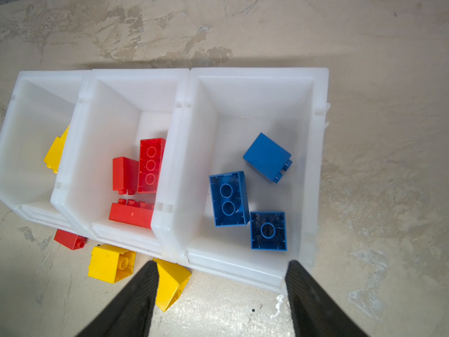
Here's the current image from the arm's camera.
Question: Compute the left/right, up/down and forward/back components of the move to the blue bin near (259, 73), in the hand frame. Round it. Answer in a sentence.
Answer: The arm brings its fingertips to the blue bin near (259, 73) by translating the gripper 1 in to the right, 3 in up and 5 in forward.

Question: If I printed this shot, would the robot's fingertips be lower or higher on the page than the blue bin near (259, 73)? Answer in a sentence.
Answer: In the shot, the robot's fingertips appear lower than the blue bin near (259, 73).

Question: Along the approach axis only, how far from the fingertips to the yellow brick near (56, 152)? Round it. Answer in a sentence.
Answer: Looking down the gripper's axis, the fingertips are behind the yellow brick near (56, 152) by 7 in.

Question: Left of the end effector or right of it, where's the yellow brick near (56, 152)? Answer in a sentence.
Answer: To reach the yellow brick near (56, 152), the hand has to go left.

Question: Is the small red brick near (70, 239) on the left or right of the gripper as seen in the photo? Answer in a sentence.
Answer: To grasp the small red brick near (70, 239), the jaws have to slide left.

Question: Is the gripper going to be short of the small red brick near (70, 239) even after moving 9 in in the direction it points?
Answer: Nope

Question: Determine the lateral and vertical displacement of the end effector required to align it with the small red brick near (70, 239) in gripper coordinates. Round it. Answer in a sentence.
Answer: The gripper should go 8 in to the left and 4 in down.

